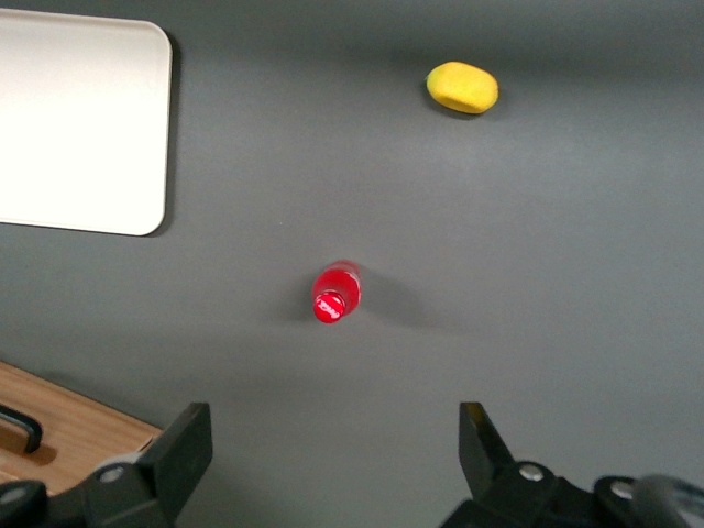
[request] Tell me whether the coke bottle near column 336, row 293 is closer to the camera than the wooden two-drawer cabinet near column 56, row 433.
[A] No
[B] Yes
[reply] B
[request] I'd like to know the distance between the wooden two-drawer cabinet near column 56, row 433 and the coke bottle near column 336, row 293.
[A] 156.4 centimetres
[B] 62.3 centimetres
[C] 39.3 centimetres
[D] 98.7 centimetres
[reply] C
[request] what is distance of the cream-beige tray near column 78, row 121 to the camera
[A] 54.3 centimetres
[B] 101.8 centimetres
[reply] A
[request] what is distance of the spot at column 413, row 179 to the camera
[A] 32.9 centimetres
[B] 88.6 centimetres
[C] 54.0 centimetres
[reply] C
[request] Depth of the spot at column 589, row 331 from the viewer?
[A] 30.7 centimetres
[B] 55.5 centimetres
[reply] B
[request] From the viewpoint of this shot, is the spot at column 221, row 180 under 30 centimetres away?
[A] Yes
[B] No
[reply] B
